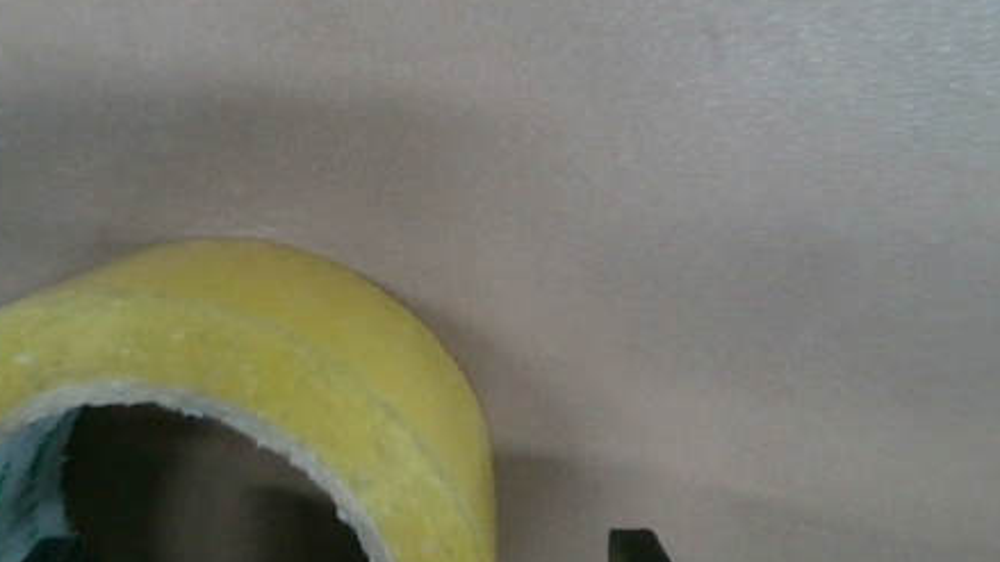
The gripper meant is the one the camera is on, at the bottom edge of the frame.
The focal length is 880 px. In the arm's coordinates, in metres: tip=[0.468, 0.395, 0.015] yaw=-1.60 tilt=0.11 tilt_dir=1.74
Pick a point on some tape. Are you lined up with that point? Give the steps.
Tape: at (253, 337)
Spot straight below the gripper: (360, 519)
Offset right in the image ≈ -0.009 m
Offset up in the image ≈ 0.048 m
Image right, in the arm's axes = (cos(yaw), sin(yaw)) = (cos(-1.60), sin(-1.60)) = (-0.029, -1.000)
Image up, in the arm's axes = (-sin(yaw), cos(yaw)) = (1.000, -0.029)
Move = offset right · image right + offset up · image up = -0.009 · (-0.029, -1.000) + 0.048 · (1.000, -0.029) = (0.048, 0.008) m
Target = tip + move = (0.468, 0.395) + (0.048, 0.008) = (0.516, 0.403) m
Length of the move = √(0.048² + 0.008²) = 0.049 m
Lined up (within 0.02 m)? 0.049 ≥ 0.02, so no
